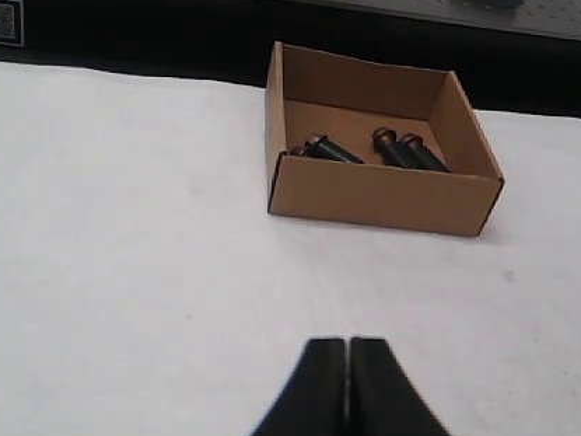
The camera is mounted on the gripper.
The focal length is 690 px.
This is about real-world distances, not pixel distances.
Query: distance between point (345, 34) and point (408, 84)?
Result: The Euclidean distance from point (345, 34) to point (408, 84) measures 97 mm.
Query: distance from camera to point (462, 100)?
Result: The distance from the camera to point (462, 100) is 526 mm.
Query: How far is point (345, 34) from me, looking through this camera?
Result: The distance from the camera to point (345, 34) is 625 mm.
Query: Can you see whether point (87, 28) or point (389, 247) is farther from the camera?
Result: In terms of distance to the camera, between point (87, 28) and point (389, 247) the larger belongs to point (87, 28).
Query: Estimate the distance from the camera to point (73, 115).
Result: The z-distance from the camera to point (73, 115) is 502 mm.
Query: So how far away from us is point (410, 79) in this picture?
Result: The distance between the lens and point (410, 79) is 559 mm.
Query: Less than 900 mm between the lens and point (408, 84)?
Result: yes
